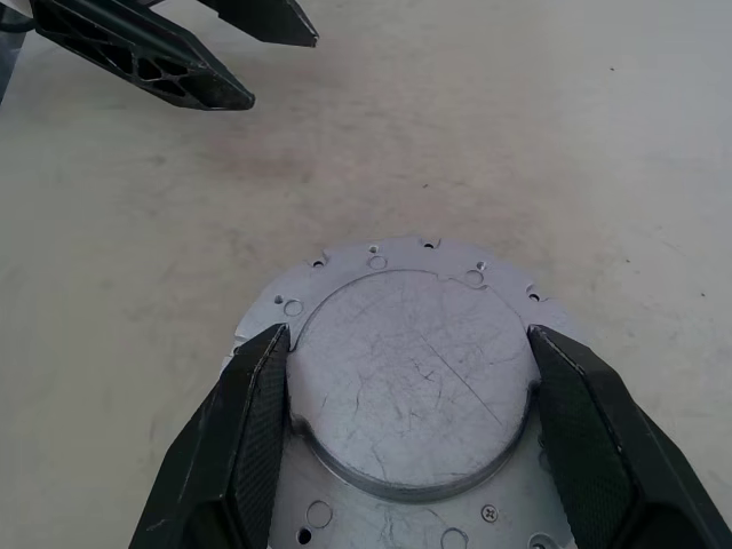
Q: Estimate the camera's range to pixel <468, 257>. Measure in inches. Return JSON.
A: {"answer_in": 4.7}
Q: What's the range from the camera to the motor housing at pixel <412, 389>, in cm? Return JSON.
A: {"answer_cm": 9.6}
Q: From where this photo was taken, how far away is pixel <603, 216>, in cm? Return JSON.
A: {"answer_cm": 16.2}
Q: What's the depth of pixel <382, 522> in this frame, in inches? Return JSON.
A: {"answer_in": 3.3}
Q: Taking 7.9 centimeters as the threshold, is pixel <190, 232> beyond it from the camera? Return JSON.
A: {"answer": true}
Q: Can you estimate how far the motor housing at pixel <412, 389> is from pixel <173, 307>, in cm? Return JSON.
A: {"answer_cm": 9.0}
